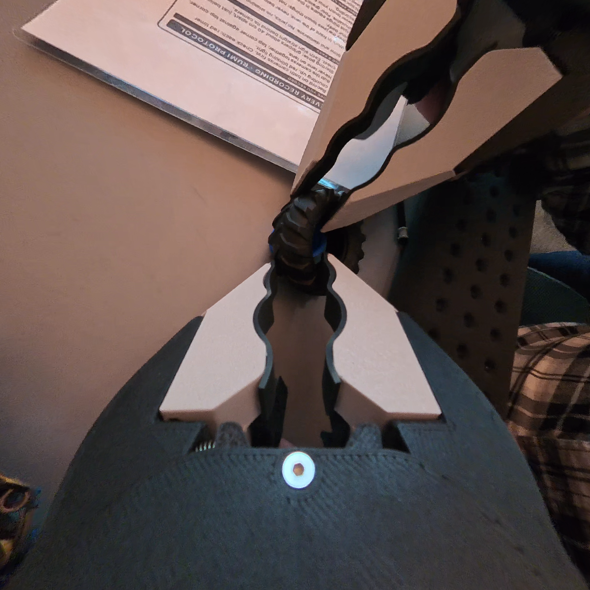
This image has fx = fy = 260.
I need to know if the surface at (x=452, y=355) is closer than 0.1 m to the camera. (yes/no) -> No.
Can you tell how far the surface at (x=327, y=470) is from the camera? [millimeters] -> 50 mm.
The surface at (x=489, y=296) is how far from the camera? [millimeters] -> 178 mm.
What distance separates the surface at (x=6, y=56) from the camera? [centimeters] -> 13.9 cm.
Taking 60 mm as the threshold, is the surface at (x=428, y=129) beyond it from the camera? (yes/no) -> Yes.
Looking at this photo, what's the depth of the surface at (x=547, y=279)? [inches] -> 13.8 in.
